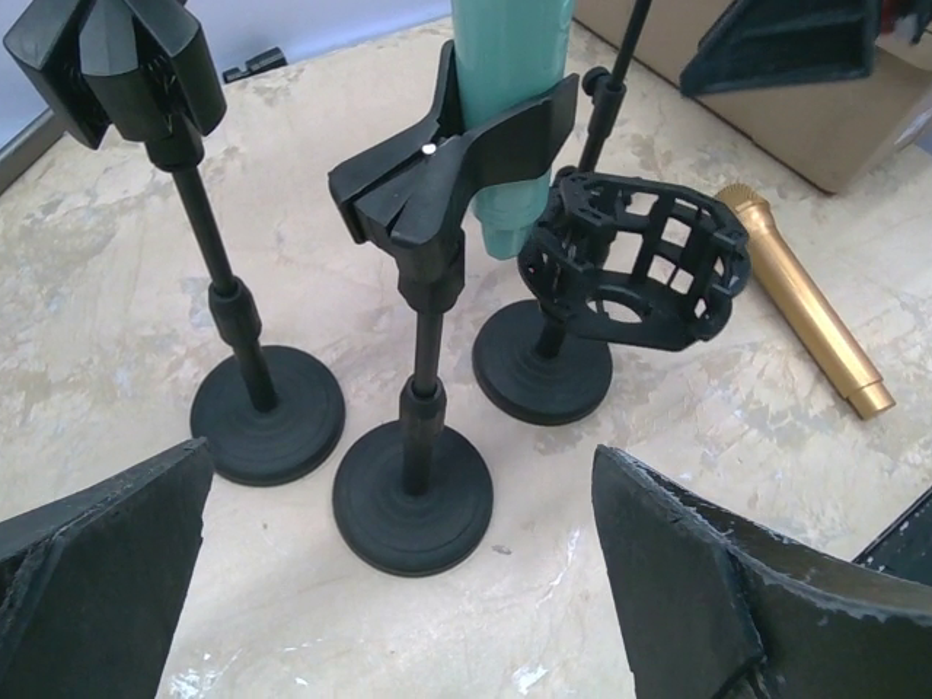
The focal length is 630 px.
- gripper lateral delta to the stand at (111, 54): left: 8 cm
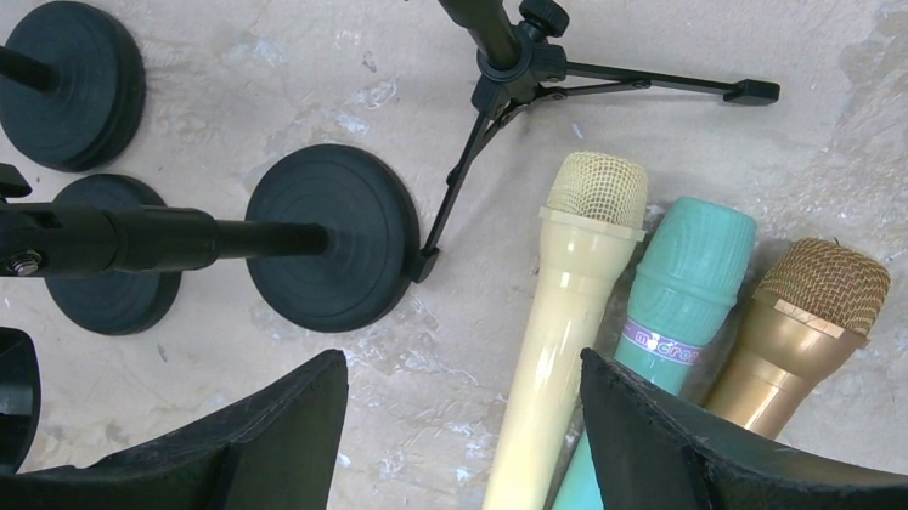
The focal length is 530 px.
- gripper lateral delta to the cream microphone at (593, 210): right: 6 cm
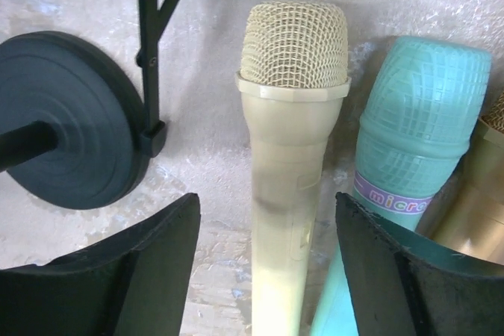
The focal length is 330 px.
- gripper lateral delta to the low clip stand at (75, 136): left: 11 cm
